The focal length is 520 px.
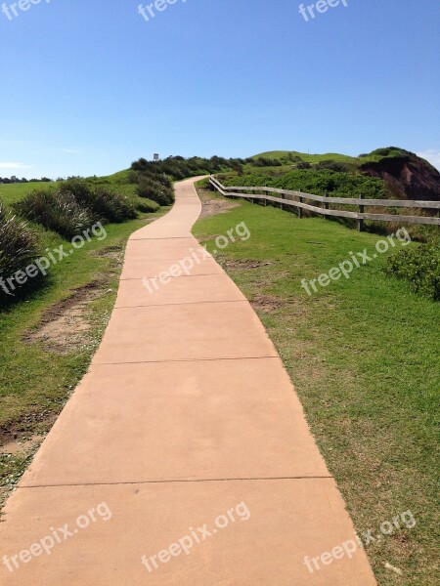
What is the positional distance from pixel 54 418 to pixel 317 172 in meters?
23.6

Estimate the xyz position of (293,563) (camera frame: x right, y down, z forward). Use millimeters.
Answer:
(395, 1446, 2807)

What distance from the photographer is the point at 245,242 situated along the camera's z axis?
1256 cm

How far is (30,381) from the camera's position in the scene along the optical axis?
5199 mm

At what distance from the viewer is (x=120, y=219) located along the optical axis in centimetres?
2048

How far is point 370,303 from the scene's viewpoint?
288 inches

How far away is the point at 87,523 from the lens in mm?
3172

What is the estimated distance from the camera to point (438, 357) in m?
5.39

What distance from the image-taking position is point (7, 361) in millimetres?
5715

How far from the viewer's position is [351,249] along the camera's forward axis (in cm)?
1091

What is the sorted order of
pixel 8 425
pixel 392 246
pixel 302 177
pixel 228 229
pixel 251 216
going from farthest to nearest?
pixel 302 177
pixel 251 216
pixel 228 229
pixel 392 246
pixel 8 425

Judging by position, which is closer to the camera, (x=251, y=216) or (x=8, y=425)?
(x=8, y=425)

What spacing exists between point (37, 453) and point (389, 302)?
17.0 ft

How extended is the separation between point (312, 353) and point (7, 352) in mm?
3475

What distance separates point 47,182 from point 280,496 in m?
37.7

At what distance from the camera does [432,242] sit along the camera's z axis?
10.3 m

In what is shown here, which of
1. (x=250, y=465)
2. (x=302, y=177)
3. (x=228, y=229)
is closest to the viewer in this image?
(x=250, y=465)

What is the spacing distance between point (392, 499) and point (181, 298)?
522cm

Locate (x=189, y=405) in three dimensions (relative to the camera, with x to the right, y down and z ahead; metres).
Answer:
(-0.27, 0.98, 4.57)

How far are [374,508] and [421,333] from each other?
11.1ft

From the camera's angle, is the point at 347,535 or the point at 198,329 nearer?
the point at 347,535

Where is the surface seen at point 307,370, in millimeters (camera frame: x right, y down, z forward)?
(873, 776, 5234)

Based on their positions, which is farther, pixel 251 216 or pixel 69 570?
pixel 251 216
